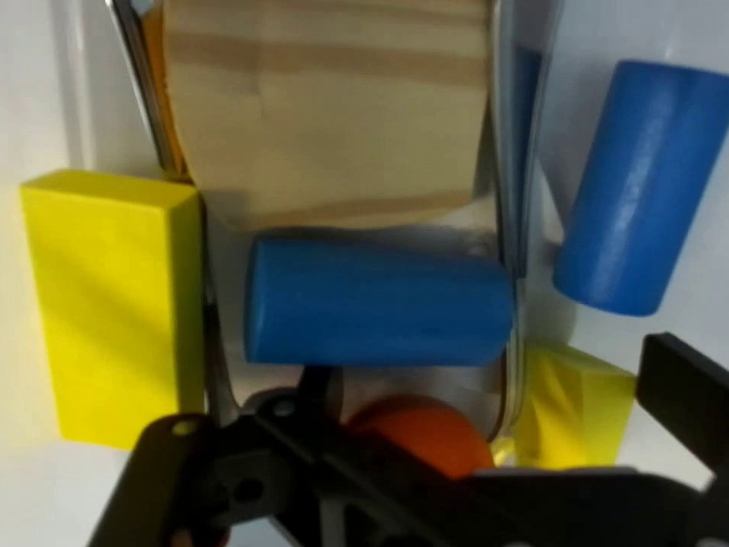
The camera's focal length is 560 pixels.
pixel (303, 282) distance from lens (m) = 0.131
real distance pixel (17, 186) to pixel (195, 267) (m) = 0.041
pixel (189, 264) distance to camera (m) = 0.131
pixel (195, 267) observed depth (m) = 0.136
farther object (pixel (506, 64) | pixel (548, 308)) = pixel (548, 308)
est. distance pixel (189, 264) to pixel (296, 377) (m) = 0.050
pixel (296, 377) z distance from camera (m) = 0.162
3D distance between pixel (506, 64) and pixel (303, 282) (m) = 0.076
